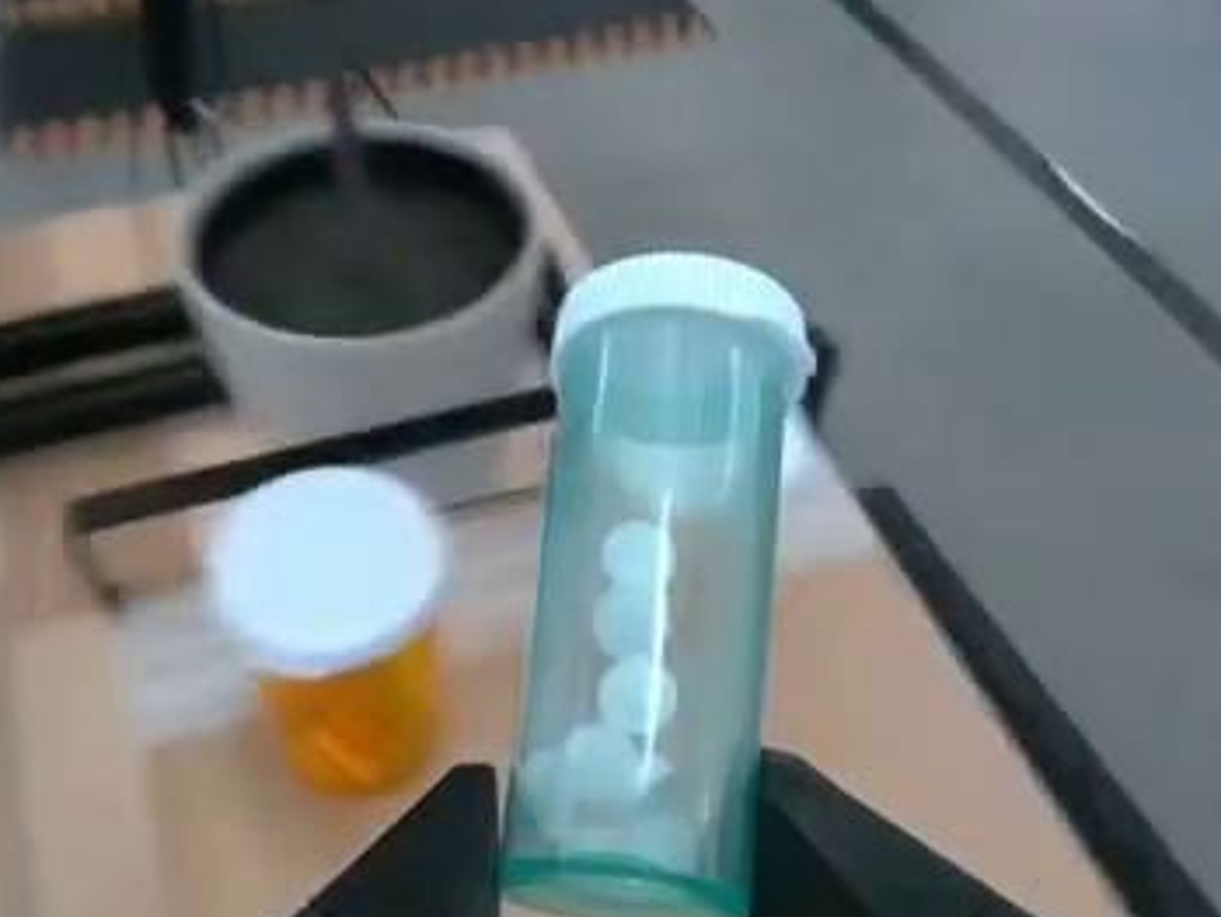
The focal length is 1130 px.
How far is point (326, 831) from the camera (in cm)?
25.3
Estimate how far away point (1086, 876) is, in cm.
24.6
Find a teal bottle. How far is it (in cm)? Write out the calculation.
Location: (654, 584)
Opposite edges: (539, 575), (771, 602)
Size in pixels = sqrt((771 - 539)**2 + (602 - 575)**2) = 234 px
Actual size ~ 2.3 cm
Distance from the camera = focal length * actual size / size in pixels = 1130 * 2.3 / 234 = 11.1 cm
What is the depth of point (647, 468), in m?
0.111
